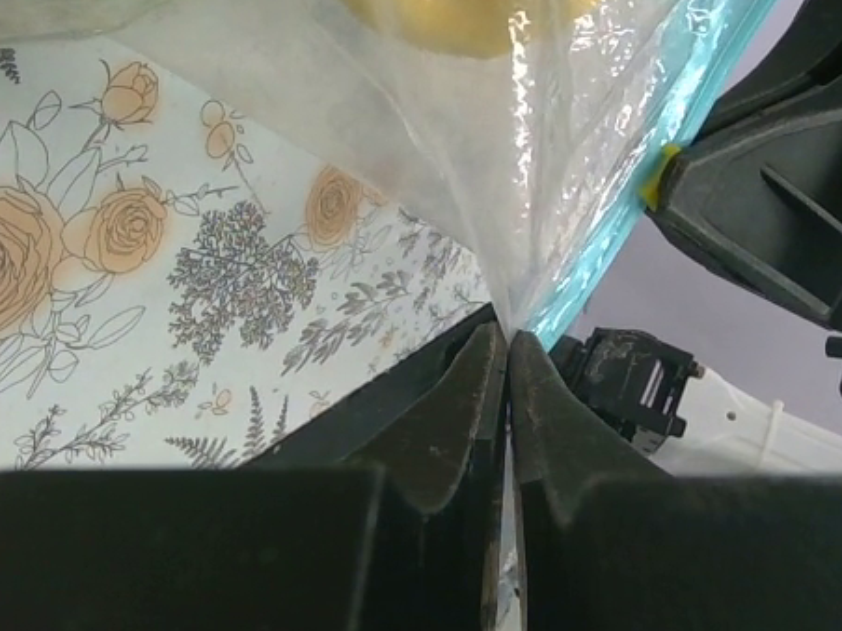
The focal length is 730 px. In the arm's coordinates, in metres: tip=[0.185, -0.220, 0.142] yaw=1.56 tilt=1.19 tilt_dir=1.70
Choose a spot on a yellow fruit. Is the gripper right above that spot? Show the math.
Yellow fruit: pixel (483, 10)
Where the gripper would land: (46, 195)
Offset right in the picture: about 0.023 m
Offset up in the picture: about 0.059 m
Picture right, in the arm's axes = (cos(yaw), sin(yaw)) = (cos(1.56), sin(1.56)) = (0.011, 1.000)
Picture up, in the arm's axes = (-sin(yaw), cos(yaw)) = (-1.000, 0.011)
Move = offset right * picture right + offset up * picture up = 0.023 * (0.011, 1.000) + 0.059 * (-1.000, 0.011) = (-0.059, 0.024) m
Goal = tip + move = (0.185, -0.220) + (-0.059, 0.024) = (0.126, -0.196) m
Length of the move = sqrt((-0.059)^2 + 0.024^2) = 0.064 m
Lined up (within 0.02 m)? 0.064 >= 0.02, so no
